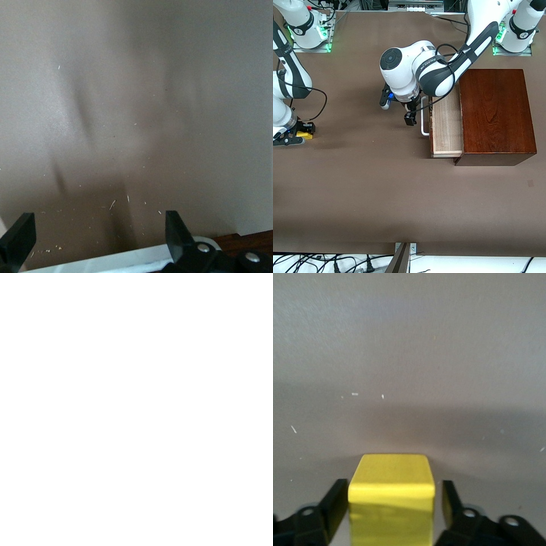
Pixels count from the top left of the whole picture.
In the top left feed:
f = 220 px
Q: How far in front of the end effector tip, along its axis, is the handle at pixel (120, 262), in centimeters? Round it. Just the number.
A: 6
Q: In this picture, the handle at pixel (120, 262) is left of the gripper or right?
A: right
